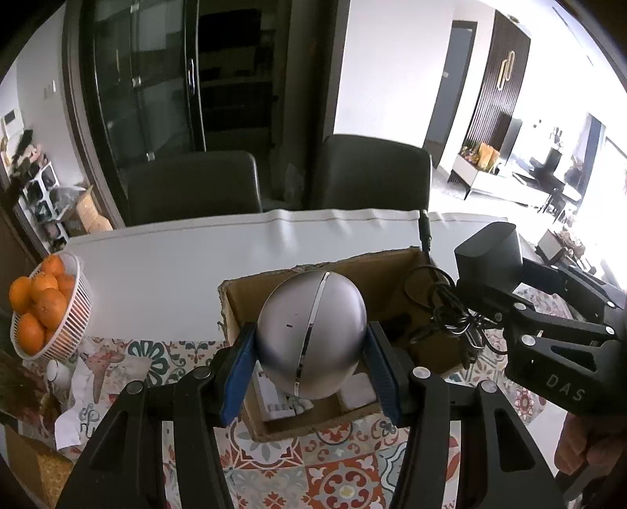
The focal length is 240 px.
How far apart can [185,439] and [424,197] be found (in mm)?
839

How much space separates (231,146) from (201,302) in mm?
2515

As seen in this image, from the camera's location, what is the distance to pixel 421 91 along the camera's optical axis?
988 mm

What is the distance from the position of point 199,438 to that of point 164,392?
30 mm

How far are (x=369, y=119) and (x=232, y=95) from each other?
6.886 ft

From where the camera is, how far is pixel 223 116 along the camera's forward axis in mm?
2427

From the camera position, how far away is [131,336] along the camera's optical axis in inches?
12.22

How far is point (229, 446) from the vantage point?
0.765ft

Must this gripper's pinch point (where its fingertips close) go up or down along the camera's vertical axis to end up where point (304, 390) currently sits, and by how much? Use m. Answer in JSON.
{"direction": "down", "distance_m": 0.023}

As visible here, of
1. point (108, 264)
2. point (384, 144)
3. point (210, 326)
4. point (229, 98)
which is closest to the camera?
point (210, 326)

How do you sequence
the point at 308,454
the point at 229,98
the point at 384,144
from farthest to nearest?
the point at 229,98
the point at 384,144
the point at 308,454

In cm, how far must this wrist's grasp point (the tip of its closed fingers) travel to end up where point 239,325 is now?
17.2

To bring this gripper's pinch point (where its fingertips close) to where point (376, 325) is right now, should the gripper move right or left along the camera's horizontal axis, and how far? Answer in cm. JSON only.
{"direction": "right", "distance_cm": 3.1}

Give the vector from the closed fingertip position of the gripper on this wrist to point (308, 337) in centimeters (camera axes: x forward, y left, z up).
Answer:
(-3.3, 0.1, 0.5)

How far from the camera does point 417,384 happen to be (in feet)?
0.228

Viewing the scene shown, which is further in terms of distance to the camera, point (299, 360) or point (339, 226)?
point (339, 226)

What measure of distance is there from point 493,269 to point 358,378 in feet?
0.731

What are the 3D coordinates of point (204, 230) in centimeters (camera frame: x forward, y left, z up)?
(48.5, 23.0, 7.9)

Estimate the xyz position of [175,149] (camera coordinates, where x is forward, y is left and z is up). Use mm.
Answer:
(1160, 814, 704)

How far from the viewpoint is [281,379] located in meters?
0.101

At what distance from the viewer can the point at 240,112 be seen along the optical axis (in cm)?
244.3

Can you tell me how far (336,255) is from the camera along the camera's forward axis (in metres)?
0.465

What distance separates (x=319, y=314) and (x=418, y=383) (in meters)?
0.049

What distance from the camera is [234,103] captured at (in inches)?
92.23

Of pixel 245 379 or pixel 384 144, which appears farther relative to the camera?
pixel 384 144

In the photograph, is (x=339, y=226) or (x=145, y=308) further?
(x=339, y=226)

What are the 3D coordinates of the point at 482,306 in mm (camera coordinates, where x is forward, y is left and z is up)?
(104, -92, -21)
